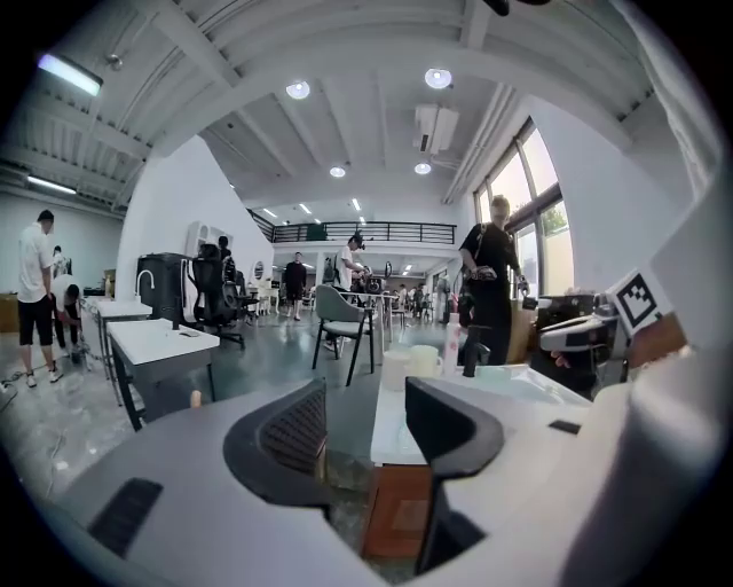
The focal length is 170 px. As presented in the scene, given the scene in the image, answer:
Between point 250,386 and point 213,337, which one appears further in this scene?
point 250,386

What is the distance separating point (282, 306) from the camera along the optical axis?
18.555 feet

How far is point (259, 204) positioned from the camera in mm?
6495

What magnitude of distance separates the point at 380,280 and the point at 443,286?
446.1 centimetres

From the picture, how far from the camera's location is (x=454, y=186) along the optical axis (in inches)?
199.32

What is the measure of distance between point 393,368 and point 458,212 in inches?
280.90

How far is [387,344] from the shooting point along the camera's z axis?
103.54 inches

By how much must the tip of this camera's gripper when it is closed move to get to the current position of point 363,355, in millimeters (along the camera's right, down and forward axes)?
(-29, 715, 1949)

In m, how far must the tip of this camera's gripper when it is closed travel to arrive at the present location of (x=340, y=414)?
1.117

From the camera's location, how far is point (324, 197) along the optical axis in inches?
252.89

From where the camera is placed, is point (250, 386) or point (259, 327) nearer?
point (250, 386)

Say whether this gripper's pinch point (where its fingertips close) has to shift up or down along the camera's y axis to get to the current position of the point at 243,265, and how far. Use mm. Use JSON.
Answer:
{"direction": "up", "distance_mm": 771}

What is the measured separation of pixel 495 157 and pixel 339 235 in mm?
5893

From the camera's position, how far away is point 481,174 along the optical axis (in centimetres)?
398.8

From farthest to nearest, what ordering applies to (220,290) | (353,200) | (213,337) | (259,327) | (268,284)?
1. (353,200)
2. (268,284)
3. (259,327)
4. (220,290)
5. (213,337)

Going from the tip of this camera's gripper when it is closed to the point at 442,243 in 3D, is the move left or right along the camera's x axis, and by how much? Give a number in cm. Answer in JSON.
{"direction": "right", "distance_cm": 293.3}

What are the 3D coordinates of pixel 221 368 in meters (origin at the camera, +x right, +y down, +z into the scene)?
(-1.330, 0.696, 1.260)

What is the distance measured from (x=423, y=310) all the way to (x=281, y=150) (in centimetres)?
810.2

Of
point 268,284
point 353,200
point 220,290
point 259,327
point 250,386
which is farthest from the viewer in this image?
point 353,200

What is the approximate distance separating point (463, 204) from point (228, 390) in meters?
7.332

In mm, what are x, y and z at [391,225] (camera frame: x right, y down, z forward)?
(1023, -2719, 6593)

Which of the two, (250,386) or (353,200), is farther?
(353,200)

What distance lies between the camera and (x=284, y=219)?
706.2cm

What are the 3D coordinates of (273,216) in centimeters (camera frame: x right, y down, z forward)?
(-418.7, -352.3, 696.8)

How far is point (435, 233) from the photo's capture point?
6.347 metres

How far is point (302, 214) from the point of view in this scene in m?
6.951

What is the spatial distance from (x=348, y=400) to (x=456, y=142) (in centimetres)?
658.3
